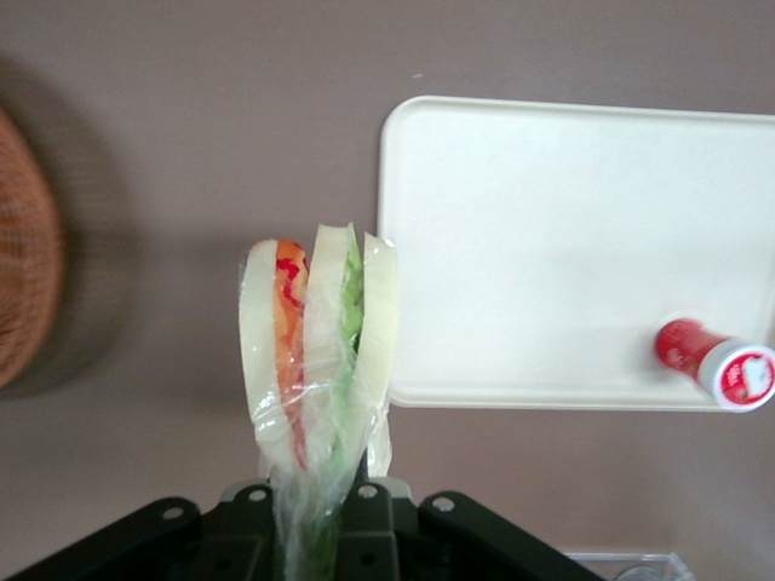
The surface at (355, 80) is 0.0 inches above the table.
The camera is 16.0 inches above the table.
